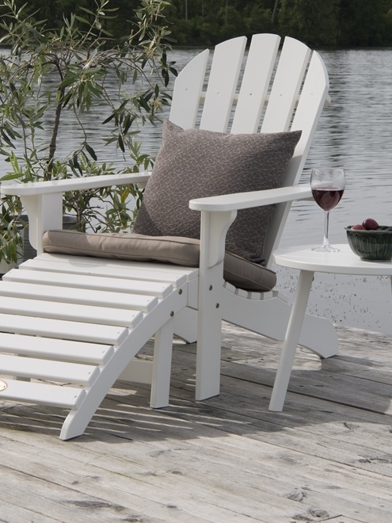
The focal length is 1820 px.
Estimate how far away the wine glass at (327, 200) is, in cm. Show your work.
Opposite edges: (327, 167), (327, 252)
Real span ~ 24.4 cm
Span in the image = 252 - 167 = 85 px
Depth = focal length * real span / span in the image = 1820 * 24.4 / 85 = 522.4 cm
